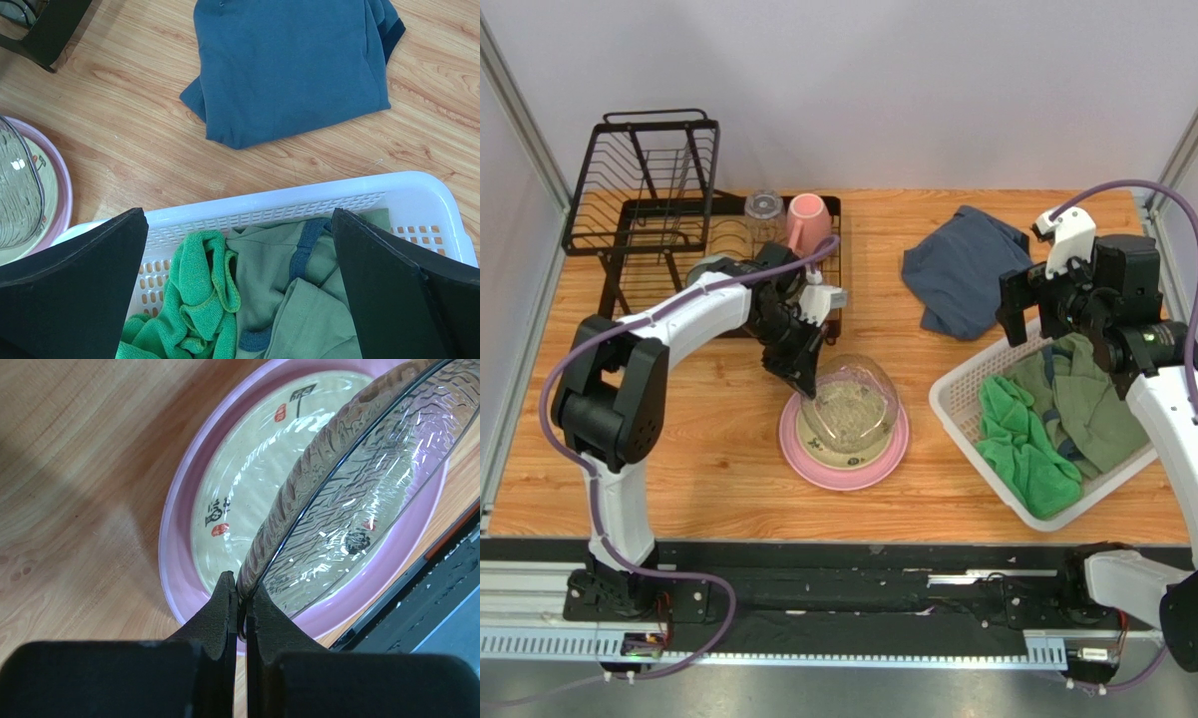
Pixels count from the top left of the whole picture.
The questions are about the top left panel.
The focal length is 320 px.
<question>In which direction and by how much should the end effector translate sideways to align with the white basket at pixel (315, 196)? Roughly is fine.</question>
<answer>6 cm to the right or so.</answer>
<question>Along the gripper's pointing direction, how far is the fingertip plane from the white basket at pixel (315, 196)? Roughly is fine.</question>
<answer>That'd be 8 cm.</answer>
